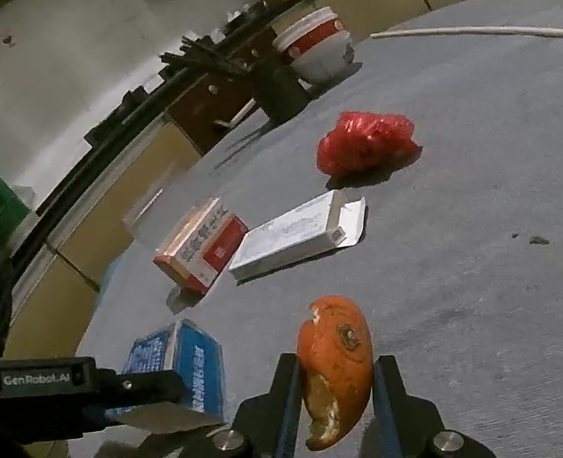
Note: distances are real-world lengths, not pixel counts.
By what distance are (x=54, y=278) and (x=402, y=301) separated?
28.09 inches

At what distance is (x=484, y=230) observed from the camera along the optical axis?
0.607ft

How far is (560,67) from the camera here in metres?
0.240

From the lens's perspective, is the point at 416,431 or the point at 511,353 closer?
the point at 416,431

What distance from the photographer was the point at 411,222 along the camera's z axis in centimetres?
22.9

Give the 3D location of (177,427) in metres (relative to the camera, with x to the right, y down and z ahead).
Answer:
(-0.067, 0.119, 0.215)

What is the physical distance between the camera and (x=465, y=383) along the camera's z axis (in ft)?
0.439

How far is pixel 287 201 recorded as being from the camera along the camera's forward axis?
0.360 metres

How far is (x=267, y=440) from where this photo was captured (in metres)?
0.080

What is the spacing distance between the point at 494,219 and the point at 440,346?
79 mm

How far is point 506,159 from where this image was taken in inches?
8.32

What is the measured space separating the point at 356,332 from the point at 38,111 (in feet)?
4.805

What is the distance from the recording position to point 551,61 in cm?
25.3

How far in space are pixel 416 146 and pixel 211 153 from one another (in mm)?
549

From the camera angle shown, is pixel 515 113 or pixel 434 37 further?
pixel 434 37

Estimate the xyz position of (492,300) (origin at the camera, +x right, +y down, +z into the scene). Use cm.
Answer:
(9.1, 3.0, 15.2)

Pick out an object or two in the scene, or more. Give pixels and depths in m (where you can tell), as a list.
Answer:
- thin white rod (493, 31): 0.355 m
- boxy blue pack (182, 368)
- red-and-white bowl (317, 43): 0.531 m
